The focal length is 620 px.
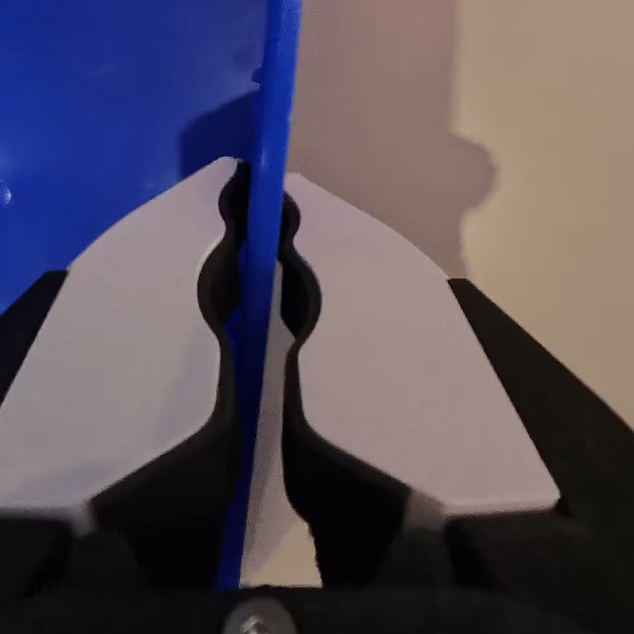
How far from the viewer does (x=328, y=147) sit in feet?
0.624

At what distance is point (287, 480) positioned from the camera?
0.284 ft

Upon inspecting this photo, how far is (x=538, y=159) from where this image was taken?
18.8 cm

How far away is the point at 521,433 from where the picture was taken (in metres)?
0.078

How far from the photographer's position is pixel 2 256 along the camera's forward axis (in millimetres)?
207

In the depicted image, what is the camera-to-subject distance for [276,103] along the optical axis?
0.098 meters

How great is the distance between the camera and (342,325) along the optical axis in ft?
0.293

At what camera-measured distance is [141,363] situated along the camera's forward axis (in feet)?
0.268

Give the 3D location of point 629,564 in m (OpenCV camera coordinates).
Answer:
(0.029, 0.022, 0.067)

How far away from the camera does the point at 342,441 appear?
0.075 metres
